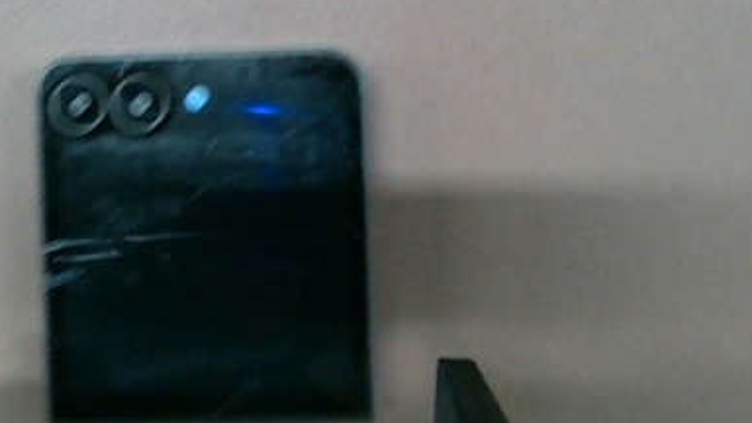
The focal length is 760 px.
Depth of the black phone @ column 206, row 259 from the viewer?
Roughly 6.6 inches.
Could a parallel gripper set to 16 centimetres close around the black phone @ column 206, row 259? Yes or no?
yes
